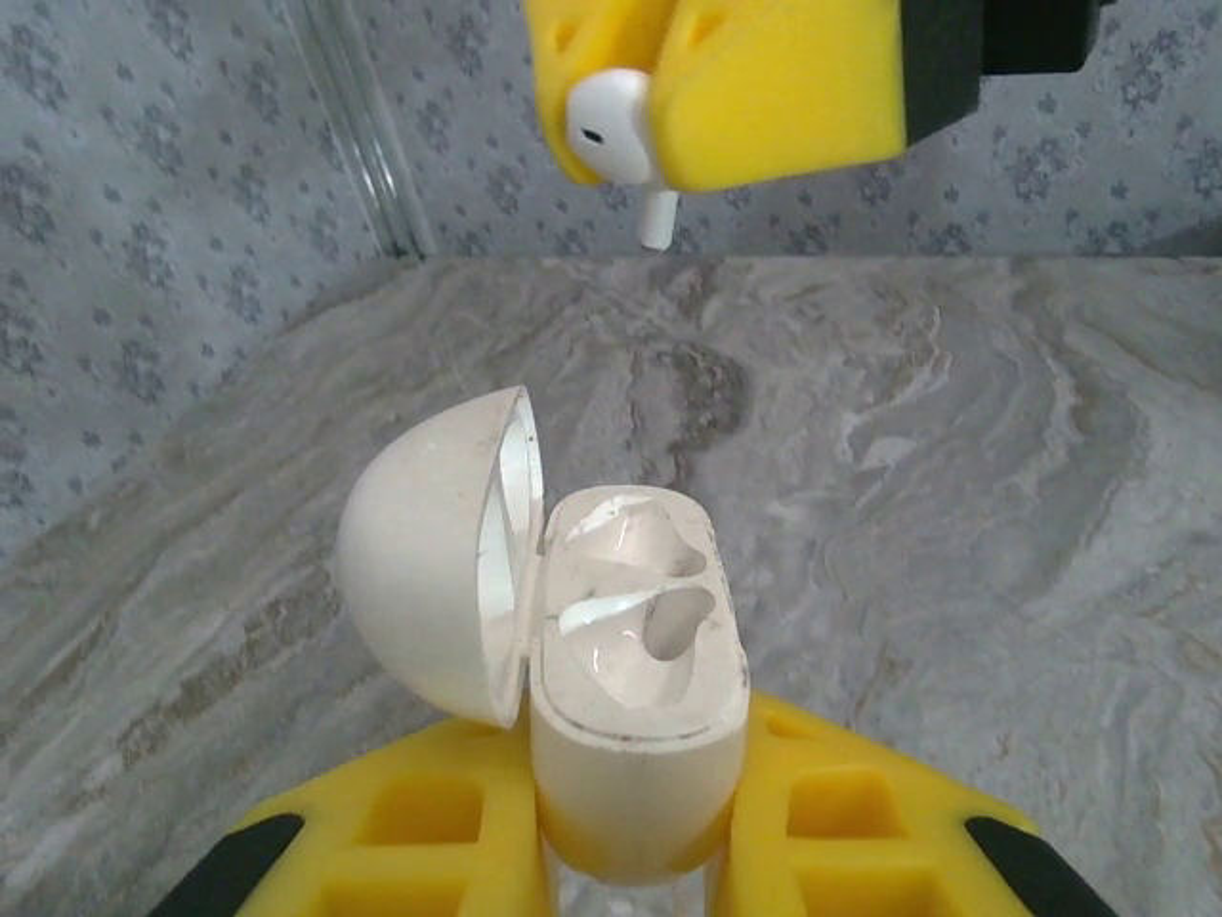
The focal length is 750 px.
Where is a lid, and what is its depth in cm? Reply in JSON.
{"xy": [443, 514], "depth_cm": 6.6}
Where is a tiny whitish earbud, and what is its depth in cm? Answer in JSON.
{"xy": [604, 113], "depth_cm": 10.3}
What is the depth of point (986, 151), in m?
0.567
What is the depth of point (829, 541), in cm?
36.0
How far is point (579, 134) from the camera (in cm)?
10.7
